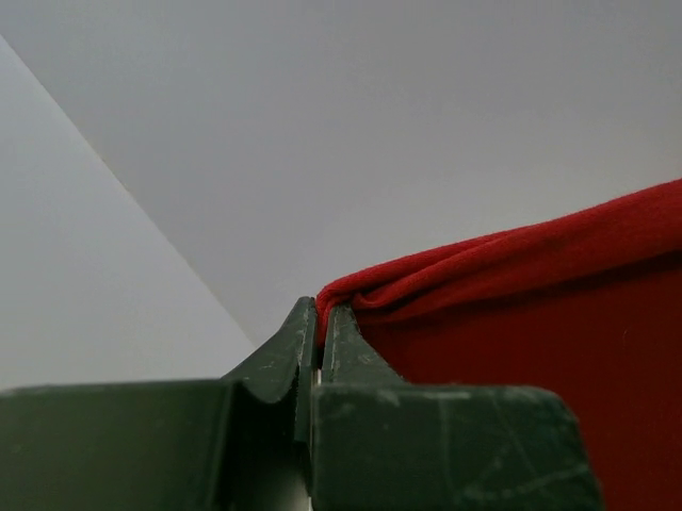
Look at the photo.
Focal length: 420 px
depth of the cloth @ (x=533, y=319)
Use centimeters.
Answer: about 15 cm
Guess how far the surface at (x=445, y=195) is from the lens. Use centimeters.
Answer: about 68 cm
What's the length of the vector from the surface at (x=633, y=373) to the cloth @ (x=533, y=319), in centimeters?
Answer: about 5 cm
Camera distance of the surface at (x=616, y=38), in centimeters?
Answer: about 58 cm
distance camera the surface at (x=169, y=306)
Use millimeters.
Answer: about 598 mm
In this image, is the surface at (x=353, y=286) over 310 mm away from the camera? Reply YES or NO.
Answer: NO
